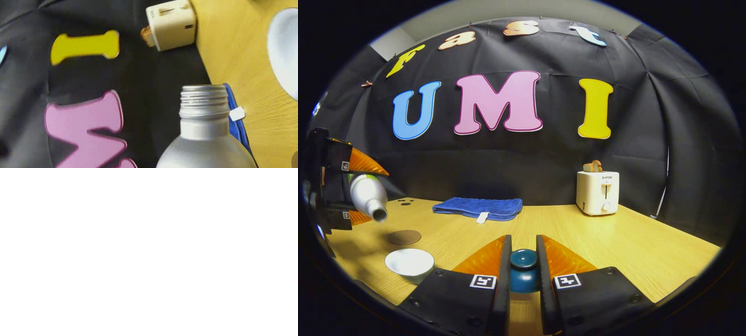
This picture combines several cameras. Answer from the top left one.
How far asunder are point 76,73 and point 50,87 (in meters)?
0.12

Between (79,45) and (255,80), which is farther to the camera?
(79,45)

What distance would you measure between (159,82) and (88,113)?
10.76 inches

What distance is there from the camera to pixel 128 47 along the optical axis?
73.2 centimetres

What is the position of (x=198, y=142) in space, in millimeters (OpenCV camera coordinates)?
(24, 34, 85)

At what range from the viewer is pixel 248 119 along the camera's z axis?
1.243ft

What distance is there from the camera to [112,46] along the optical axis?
2.437 feet

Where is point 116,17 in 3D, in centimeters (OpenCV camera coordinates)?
(-17.8, -35.9, 83.1)

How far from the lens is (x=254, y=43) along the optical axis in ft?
0.87

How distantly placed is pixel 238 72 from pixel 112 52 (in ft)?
1.67

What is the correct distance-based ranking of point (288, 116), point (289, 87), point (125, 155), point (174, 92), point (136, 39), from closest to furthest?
point (289, 87)
point (288, 116)
point (125, 155)
point (174, 92)
point (136, 39)

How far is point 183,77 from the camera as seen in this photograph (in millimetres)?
655

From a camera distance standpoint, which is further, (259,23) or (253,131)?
(253,131)

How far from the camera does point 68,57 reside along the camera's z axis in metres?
0.71

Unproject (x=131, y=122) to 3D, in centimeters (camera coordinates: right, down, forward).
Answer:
(-6.2, 13.7, 57.6)

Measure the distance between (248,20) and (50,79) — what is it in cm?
69.5

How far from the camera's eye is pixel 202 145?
8.3cm

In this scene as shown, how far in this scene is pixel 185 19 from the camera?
58.5cm

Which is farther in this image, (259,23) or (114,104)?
(114,104)

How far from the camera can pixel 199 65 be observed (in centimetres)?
67.9

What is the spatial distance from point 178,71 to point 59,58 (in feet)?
1.65

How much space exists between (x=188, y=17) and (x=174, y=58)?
0.623ft

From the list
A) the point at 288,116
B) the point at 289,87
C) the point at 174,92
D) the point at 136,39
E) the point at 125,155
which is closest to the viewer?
the point at 289,87
